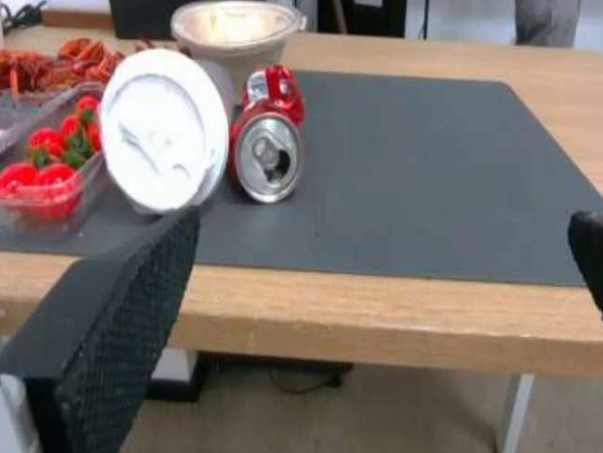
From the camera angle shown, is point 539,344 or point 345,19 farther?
point 345,19

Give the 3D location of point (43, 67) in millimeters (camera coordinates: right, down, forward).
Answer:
(-277, -129, 504)

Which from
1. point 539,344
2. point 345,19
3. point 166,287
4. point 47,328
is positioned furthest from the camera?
point 345,19

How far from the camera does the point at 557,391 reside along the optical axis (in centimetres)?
118.4

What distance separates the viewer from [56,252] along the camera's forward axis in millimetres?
306

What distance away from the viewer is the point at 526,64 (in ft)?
2.188

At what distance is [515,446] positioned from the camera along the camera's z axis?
39.93 inches

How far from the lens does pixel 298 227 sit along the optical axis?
12.65 inches

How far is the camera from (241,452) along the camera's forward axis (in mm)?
1096

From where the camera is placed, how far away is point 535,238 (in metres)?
0.299

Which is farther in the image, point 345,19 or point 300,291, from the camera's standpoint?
point 345,19

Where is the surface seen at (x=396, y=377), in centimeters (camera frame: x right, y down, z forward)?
(27.1, 31.9, 125.7)

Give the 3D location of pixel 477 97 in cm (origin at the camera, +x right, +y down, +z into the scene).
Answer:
(22.0, -11.9, 53.7)

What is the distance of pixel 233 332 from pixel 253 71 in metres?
0.257

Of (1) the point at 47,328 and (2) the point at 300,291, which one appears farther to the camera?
(2) the point at 300,291

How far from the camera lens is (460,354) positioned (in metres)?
0.238

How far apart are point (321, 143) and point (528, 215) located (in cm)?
19.5

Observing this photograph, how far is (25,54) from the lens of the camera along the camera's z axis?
0.513m

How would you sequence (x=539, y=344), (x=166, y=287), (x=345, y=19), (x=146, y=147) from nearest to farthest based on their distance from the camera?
(x=166, y=287) < (x=539, y=344) < (x=146, y=147) < (x=345, y=19)

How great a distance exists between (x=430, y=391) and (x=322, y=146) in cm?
94.0

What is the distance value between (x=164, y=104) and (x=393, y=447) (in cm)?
97.5

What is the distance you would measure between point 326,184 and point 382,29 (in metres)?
2.545

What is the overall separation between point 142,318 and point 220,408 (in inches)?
45.84
